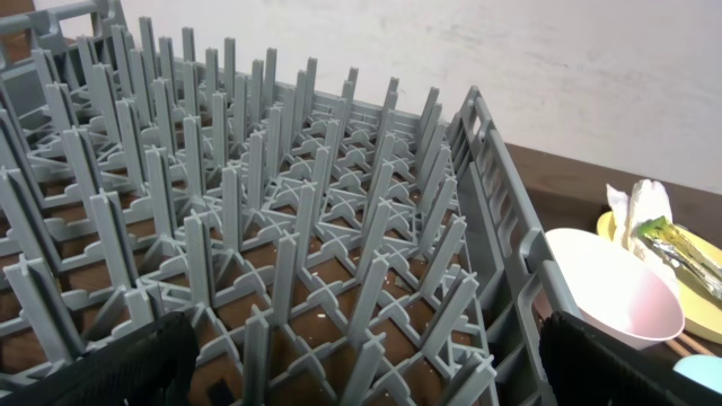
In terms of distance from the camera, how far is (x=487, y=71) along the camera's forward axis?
1.791ft

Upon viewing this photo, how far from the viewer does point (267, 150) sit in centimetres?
35.6

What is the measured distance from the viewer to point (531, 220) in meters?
0.258

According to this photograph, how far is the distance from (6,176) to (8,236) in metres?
0.091

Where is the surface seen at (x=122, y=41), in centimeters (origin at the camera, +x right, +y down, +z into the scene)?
(-28.5, -19.2, 42.8)

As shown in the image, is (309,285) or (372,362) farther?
(309,285)

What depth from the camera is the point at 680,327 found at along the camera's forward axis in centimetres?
27.3

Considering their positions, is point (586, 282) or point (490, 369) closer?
point (490, 369)

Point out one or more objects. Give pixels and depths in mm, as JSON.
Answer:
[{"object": "white bowl", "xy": [610, 287], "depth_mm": 339}, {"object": "rack pegs", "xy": [282, 248], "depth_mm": 202}]

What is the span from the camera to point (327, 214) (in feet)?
1.119

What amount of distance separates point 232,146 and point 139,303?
0.278 m

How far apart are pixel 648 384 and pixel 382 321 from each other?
0.217m

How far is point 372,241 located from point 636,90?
0.528 m

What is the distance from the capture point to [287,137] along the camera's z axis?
0.405 metres

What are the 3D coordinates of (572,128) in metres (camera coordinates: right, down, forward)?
(0.333, -0.122, 0.582)

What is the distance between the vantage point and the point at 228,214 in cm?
25.8

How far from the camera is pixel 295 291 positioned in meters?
0.273

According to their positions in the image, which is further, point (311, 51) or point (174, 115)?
point (311, 51)
